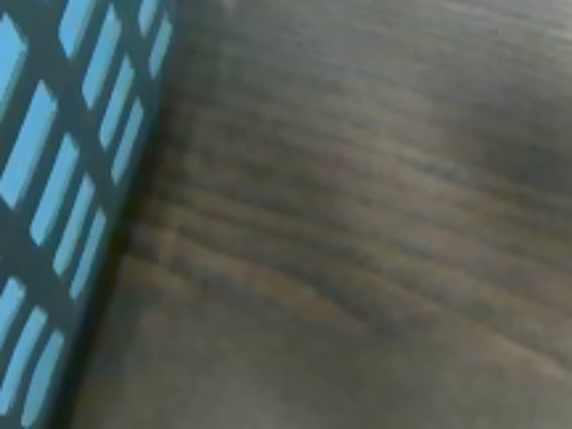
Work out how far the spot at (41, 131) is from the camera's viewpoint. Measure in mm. 205mm
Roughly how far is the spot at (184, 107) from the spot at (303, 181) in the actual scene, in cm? 5.2cm
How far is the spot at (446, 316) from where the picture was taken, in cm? 29.6cm
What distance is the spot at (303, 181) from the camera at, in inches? 12.6in
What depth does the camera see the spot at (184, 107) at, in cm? 33.7cm
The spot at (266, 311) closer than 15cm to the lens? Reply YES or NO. NO
